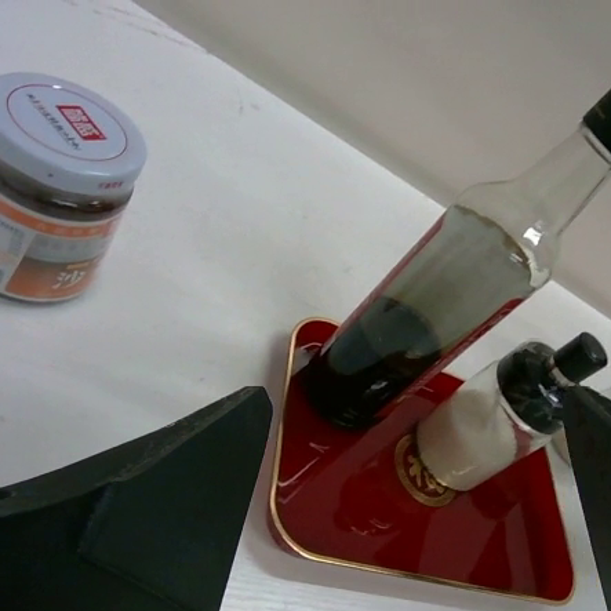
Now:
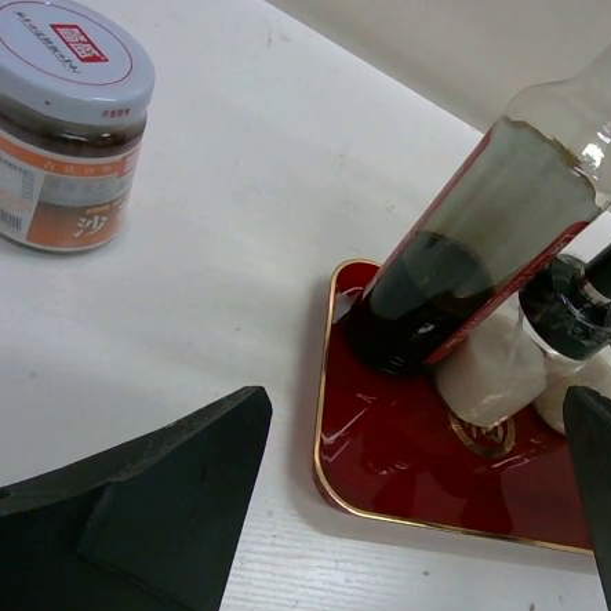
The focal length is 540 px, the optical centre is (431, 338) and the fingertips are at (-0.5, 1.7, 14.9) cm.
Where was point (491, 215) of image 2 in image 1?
[441, 288]
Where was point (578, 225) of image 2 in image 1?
[514, 301]
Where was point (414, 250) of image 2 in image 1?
[371, 313]
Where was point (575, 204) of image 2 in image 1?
[513, 284]
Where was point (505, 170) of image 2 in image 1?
[455, 250]
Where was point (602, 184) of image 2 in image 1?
[538, 264]
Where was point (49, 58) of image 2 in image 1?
[53, 136]
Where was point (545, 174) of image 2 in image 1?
[488, 257]
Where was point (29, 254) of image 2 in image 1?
[6, 303]
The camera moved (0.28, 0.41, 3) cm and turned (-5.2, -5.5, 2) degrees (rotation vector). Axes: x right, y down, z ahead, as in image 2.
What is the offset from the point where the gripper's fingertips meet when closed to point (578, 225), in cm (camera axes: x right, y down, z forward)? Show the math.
In image 1: (514, 301)
Lens distortion: small
Without the rotation = (514, 301) rotated by (5.2, 5.5, -2) degrees = (567, 246)
Shift in y = 246 - 225 = 21 px
Pixels from centre = 246 - 338 = -92 px
Depth = (focal length * move down - pixels from centre * move ahead) / shift = (540 * 0.41 - (-92) * 3) / 21 = (221.4 - (-276)) / 21 = 497.4 / 21 = 23.7 cm
Right of the camera = (x - centre x) * depth / focal length = (578 - 431) * 23.7 / 540 = 6.5 cm
Down from the camera = (y - centre y) * depth / focal length = (225 - 338) * 23.7 / 540 = -5.0 cm
Offset = (right, down, depth) - fingertips = (6.5, -5.0, 23.7) - (-0.5, 1.7, 14.9) = (7.0, -6.7, 8.8) cm
If I closed now, would that point be between the fingertips? no
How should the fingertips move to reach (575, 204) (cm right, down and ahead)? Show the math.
In image 1: (513, 284)
Lens distortion: small
Without the rotation = (513, 284) rotated by (5.2, 5.5, -2) degrees = (566, 228)
Shift in y = 228 - 204 = 24 px
Pixels from centre = 228 - 338 = -110 px
Depth = (focal length * move down - pixels from centre * move ahead) / shift = (540 * 0.41 - (-110) * 3) / 24 = (221.4 - (-330)) / 24 = 551.4 / 24 = 23.0 cm
Right of the camera = (x - centre x) * depth / focal length = (575 - 431) * 23.0 / 540 = 6.1 cm
Down from the camera = (y - centre y) * depth / focal length = (204 - 338) * 23.0 / 540 = -5.7 cm
Offset = (right, down, depth) - fingertips = (6.1, -5.7, 23.0) - (-0.5, 1.7, 14.9) = (6.6, -7.4, 8.1) cm
If I closed now, would that point be between the fingertips? no
